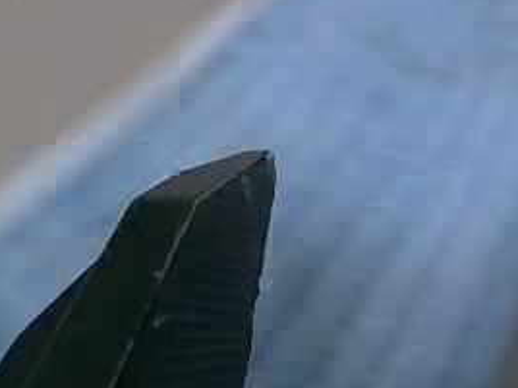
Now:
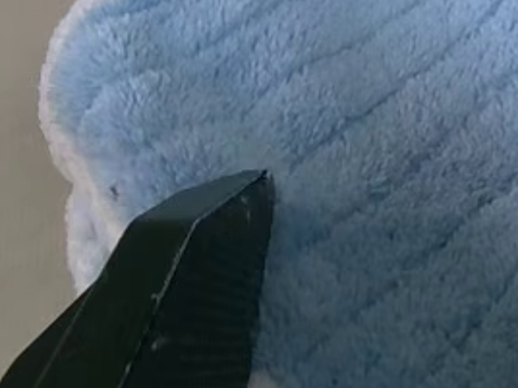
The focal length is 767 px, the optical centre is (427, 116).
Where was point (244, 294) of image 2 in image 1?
on the gripper
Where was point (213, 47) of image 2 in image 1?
hidden
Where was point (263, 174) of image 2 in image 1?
on the gripper
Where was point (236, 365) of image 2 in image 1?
on the gripper
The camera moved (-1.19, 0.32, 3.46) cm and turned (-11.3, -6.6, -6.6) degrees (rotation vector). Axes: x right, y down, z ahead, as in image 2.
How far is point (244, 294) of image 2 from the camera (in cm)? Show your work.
Same point in image 1: it moves with the camera, so can't triangulate
Depth by eye ≈ 8.5 cm
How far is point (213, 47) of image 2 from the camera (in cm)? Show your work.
Same point in image 1: hidden, so can't triangulate
Depth by eye ≈ 11.2 cm
